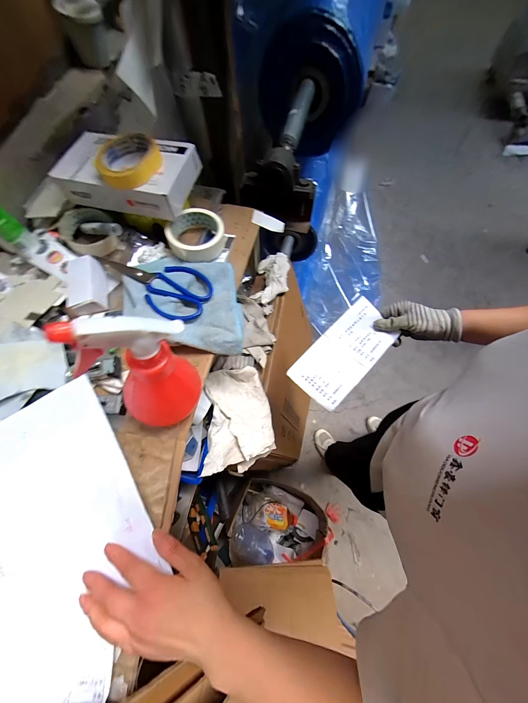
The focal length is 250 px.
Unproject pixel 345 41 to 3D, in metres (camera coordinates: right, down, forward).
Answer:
(0.177, -0.669, 0.543)

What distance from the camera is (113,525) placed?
30.5 cm

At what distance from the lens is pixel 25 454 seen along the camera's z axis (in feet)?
1.100

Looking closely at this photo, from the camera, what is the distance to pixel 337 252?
1.670 m

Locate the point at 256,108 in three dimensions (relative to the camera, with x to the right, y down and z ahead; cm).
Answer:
(-2.2, -67.8, 70.1)

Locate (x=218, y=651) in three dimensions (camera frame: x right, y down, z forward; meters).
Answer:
(-0.043, 0.280, 0.232)

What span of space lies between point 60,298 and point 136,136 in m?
0.286

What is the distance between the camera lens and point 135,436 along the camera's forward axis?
1.133 feet

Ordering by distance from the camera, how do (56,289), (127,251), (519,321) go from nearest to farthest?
(519,321) < (56,289) < (127,251)

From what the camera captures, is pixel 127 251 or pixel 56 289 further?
pixel 127 251

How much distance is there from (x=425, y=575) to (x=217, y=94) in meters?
0.673

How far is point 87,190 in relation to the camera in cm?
40.6

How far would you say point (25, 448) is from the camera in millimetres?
337

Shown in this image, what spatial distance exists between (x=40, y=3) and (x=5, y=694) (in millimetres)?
994

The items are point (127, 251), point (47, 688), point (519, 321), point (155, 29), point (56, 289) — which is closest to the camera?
point (47, 688)

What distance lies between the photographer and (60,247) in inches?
17.33

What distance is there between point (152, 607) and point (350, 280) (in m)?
1.656

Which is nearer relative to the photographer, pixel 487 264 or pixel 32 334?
pixel 32 334

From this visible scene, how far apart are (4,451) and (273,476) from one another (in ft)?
3.591

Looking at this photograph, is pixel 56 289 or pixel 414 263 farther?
pixel 414 263

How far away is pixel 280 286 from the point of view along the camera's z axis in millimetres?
607

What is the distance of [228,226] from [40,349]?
0.373 m

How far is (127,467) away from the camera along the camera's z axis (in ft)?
1.080
